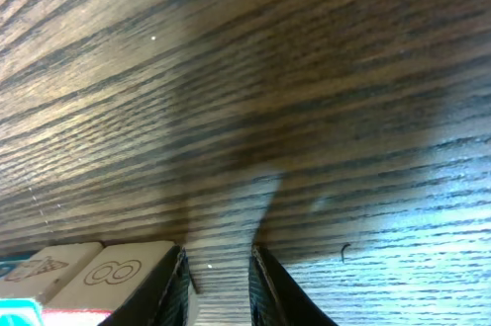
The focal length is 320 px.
which direction should the robot hand go, and how much, to face the cream-faced block at [102, 286] straight on
Report lengths in inches. Reply in plain English. 1.3 inches left and 0.1 inches down to line up with the cream-faced block at [102, 286].
The cream-faced block at [102, 286] — depth? Report lengths in inches. Reply in plain English. Depth: 3.5 inches.
